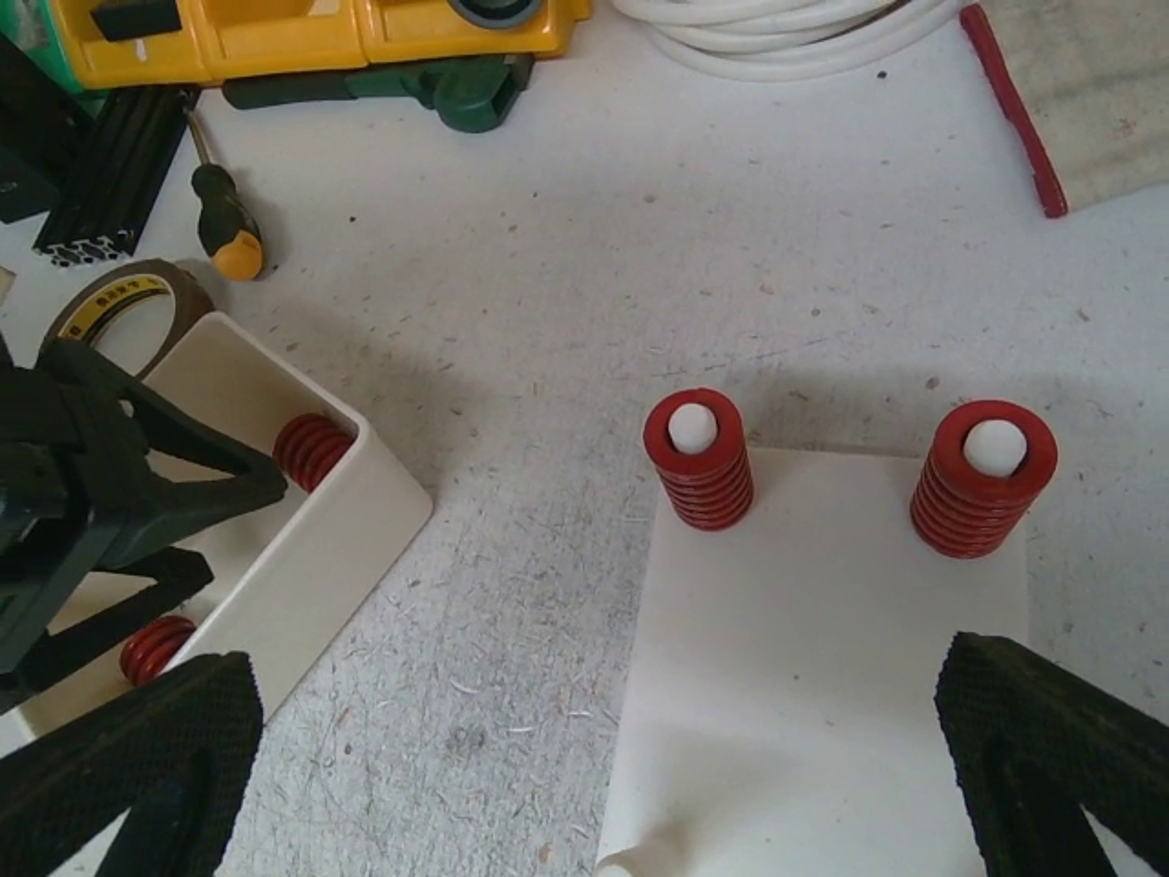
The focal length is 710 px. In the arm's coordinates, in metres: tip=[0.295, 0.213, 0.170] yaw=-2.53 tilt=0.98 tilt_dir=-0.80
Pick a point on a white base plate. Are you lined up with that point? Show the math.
White base plate: pixel (780, 744)
Where the gripper would land if lowered straight down: (703, 756)
Offset right in the image ≈ 0.024 m
Offset up in the image ≈ 0.003 m
Image right, in the arm's axes = (cos(yaw), sin(yaw)) = (cos(-2.53), sin(-2.53)) = (-0.819, -0.574)
Image up, in the arm's axes = (-sin(yaw), cos(yaw)) = (0.574, -0.819)
Move = offset right × image right + offset up × image up = 0.024 × (-0.819, -0.574) + 0.003 × (0.574, -0.819) = (-0.018, -0.016) m
New position = tip + move = (0.295, 0.213) + (-0.018, -0.016) = (0.277, 0.197) m
Distance to move = √((-0.018)² + (-0.016)²) = 0.024 m
Lined up (within 0.02 m)? 0.024 ≥ 0.02, so no
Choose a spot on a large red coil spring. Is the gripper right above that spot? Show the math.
Large red coil spring: pixel (963, 510)
Where the gripper would land if lowered straight down: (703, 756)
Offset right in the image ≈ 0.082 m
Offset up in the image ≈ 0.059 m
Image right, in the arm's axes = (cos(yaw), sin(yaw)) = (cos(-2.53), sin(-2.53)) = (-0.819, -0.574)
Image up, in the arm's axes = (-sin(yaw), cos(yaw)) = (0.574, -0.819)
Move = offset right × image right + offset up × image up = 0.082 × (-0.819, -0.574) + 0.059 × (0.574, -0.819) = (-0.033, -0.095) m
New position = tip + move = (0.295, 0.213) + (-0.033, -0.095) = (0.262, 0.118) m
Distance to move = √((-0.033)² + (-0.095)²) = 0.101 m
Lined up (within 0.02 m)? 0.101 ≥ 0.02, so no
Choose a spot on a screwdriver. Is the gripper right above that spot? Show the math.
Screwdriver: pixel (229, 232)
Where the gripper would land if lowered straight down: (703, 756)
Offset right in the image ≈ -0.232 m
Offset up in the image ≈ 0.261 m
Image right, in the arm's axes = (cos(yaw), sin(yaw)) = (cos(-2.53), sin(-2.53)) = (-0.819, -0.574)
Image up, in the arm's axes = (-sin(yaw), cos(yaw)) = (0.574, -0.819)
Move = offset right × image right + offset up × image up = -0.232 × (-0.819, -0.574) + 0.261 × (0.574, -0.819) = (0.340, -0.081) m
New position = tip + move = (0.295, 0.213) + (0.340, -0.081) = (0.635, 0.132) m
Distance to move = √(0.340² + (-0.081)²) = 0.350 m
Lined up (within 0.02 m)? 0.350 ≥ 0.02, so no
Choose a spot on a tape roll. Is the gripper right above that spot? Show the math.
Tape roll: pixel (119, 291)
Where the gripper would land if lowered straight down: (703, 756)
Offset right in the image ≈ -0.314 m
Offset up in the image ≈ 0.248 m
Image right, in the arm's axes = (cos(yaw), sin(yaw)) = (cos(-2.53), sin(-2.53)) = (-0.819, -0.574)
Image up, in the arm's axes = (-sin(yaw), cos(yaw)) = (0.574, -0.819)
Move = offset right × image right + offset up × image up = -0.314 × (-0.819, -0.574) + 0.248 × (0.574, -0.819) = (0.400, -0.023) m
New position = tip + move = (0.295, 0.213) + (0.400, -0.023) = (0.695, 0.190) m
Distance to move = √(0.400² + (-0.023)²) = 0.401 m
Lined up (within 0.02 m)? 0.401 ≥ 0.02, so no
